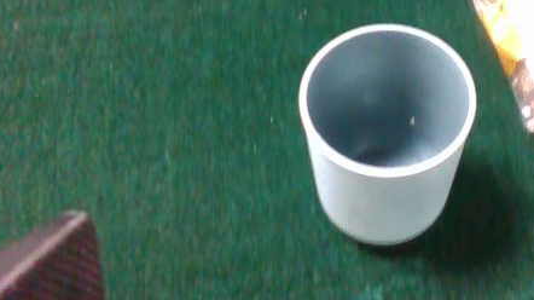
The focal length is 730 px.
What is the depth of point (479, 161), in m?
0.400
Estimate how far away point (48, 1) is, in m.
0.450
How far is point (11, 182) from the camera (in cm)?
38.7
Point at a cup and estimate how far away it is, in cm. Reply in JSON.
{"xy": [387, 101], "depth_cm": 36.3}
